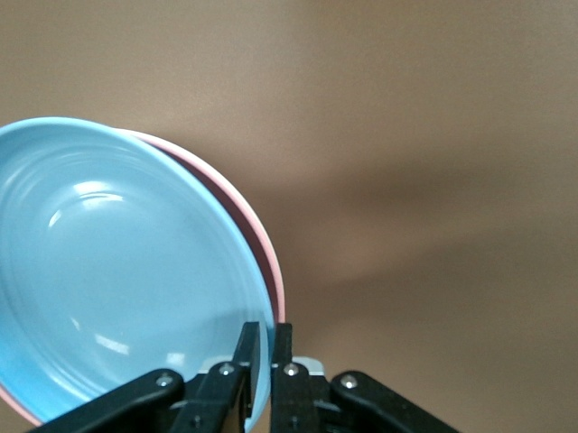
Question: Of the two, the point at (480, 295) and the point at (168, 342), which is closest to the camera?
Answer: point at (168, 342)

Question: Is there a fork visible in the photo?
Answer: No, there is not.

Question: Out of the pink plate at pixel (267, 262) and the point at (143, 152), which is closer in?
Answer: point at (143, 152)

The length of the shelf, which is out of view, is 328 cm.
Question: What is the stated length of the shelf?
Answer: 328 cm

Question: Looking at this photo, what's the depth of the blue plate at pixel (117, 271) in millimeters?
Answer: 175

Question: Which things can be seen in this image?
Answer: A blue plate, a pink plate and a black gripper are visible against a brown surface.

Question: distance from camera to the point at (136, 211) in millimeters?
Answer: 165

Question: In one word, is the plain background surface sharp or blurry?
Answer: Blurry

